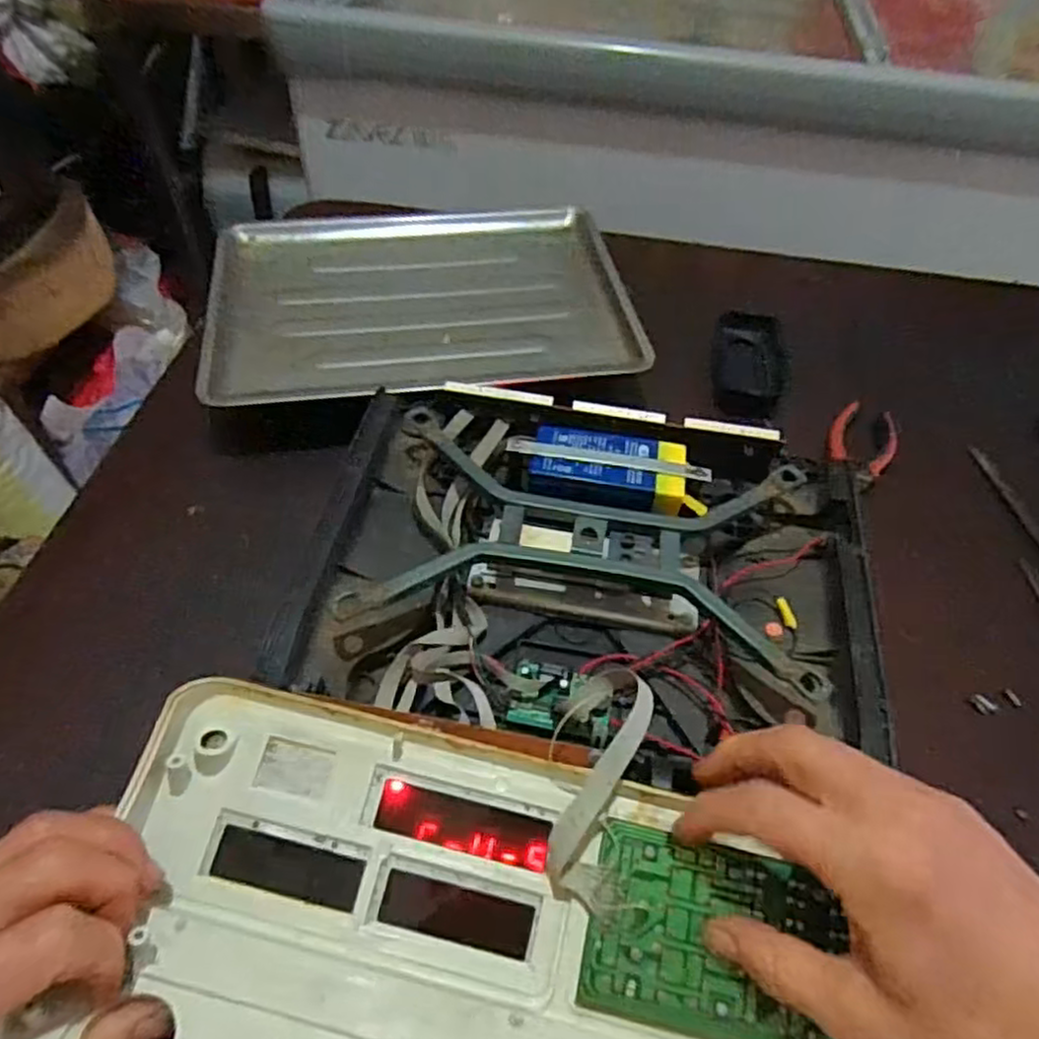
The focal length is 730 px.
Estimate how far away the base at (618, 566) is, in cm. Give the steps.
Endpoints: (262, 646), (885, 679)
Real span ≈ 37.6 cm
Span in pixels = √((885 - 262)² + (679 - 646)²) = 624 px
Depth = focal length · real span / span in pixels = 730 · 37.6 / 624 = 44.0 cm
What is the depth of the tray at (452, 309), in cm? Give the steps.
Endpoints: (202, 335), (631, 300)
Real span ≈ 37.8 cm
Span in pixels = √((631 - 202)² + (335 - 300)²) = 430 px
Depth = focal length · real span / span in pixels = 730 · 37.8 / 430 = 64.2 cm
